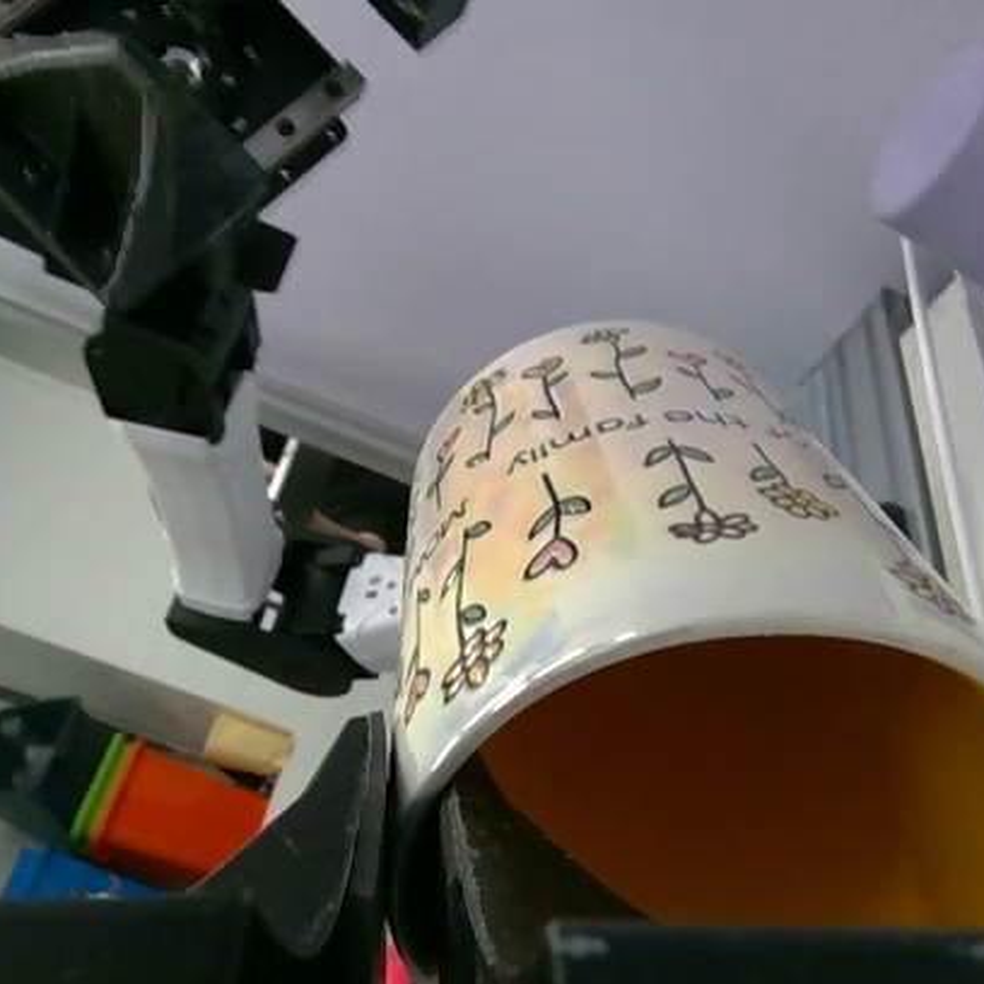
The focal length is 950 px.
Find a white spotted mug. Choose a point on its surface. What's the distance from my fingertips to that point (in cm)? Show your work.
Where the fingertips would meet: at (408, 708), depth ≈ 14.9 cm
White spotted mug: at (845, 789), depth ≈ 15.6 cm
Forward = object depth - fingertip depth = 15.6 - 14.9 = 0.7 cm
Right of the fingertips ≈ 7.2 cm
Down from the fingertips ≈ 1.5 cm
Straight-line distance = √(forward² + right² + down²) = √(0.7² + 7.2² + 1.5²) = 7.4 cm
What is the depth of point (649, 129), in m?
0.611
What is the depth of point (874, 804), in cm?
15.1
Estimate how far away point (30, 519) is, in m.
2.376
